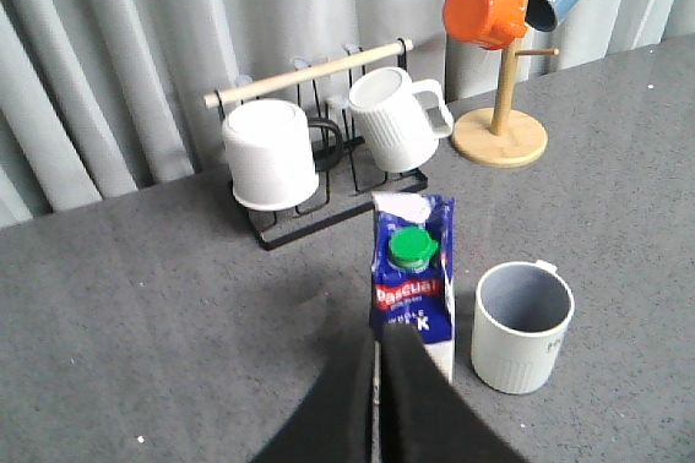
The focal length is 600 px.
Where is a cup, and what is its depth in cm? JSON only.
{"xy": [524, 309], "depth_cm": 57.5}
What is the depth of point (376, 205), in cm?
46.8
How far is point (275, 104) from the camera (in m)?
0.639
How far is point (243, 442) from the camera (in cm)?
53.0
